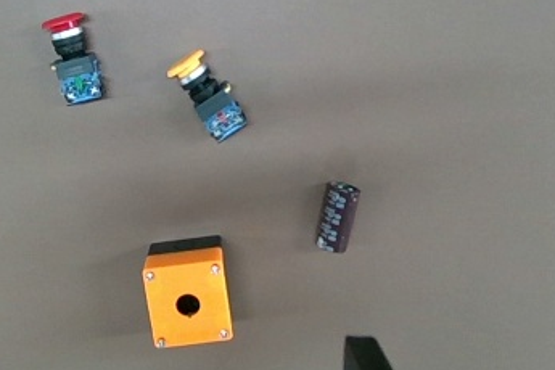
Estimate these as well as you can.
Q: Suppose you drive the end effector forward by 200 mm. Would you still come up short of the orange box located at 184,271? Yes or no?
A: yes
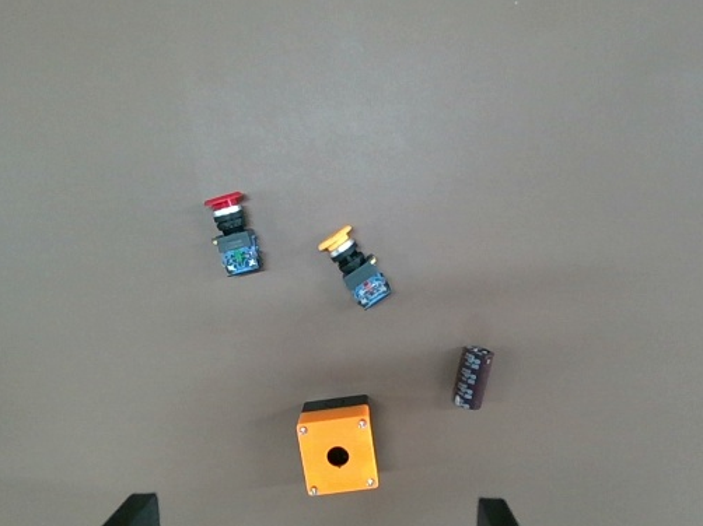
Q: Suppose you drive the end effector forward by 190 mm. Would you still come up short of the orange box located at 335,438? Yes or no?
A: yes
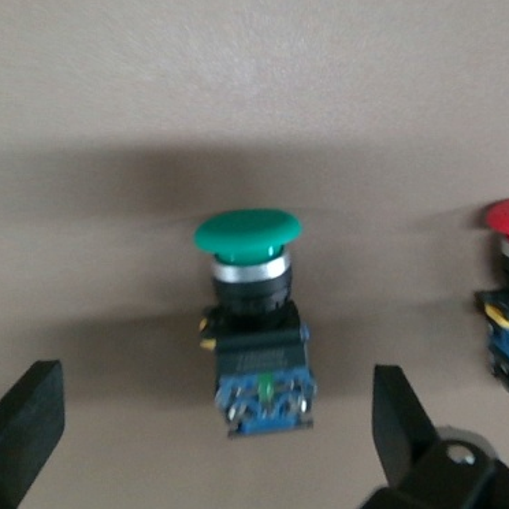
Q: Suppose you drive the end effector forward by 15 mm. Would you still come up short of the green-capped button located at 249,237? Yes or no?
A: yes
